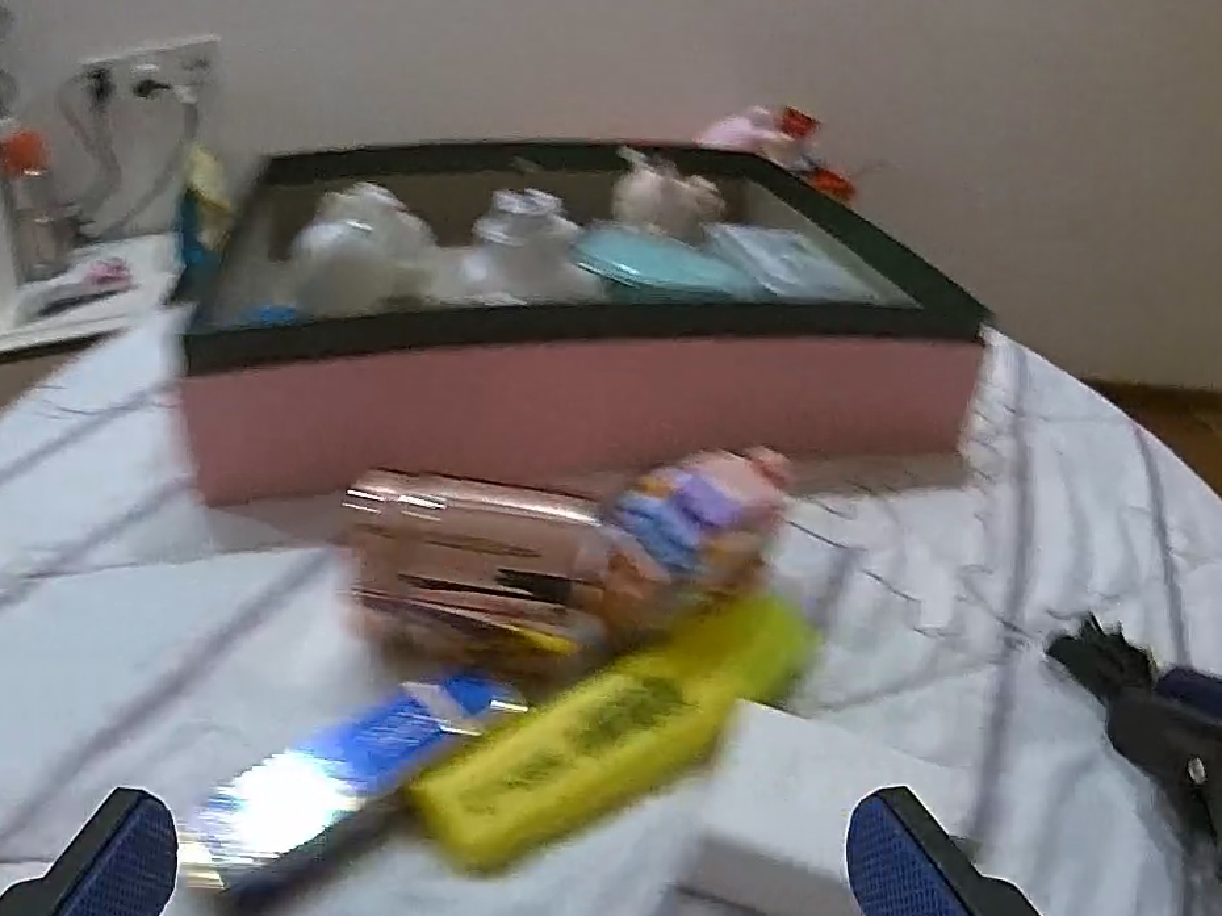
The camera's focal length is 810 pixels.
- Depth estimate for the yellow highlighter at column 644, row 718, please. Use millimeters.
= 169
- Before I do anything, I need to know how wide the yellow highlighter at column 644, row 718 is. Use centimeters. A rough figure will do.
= 3
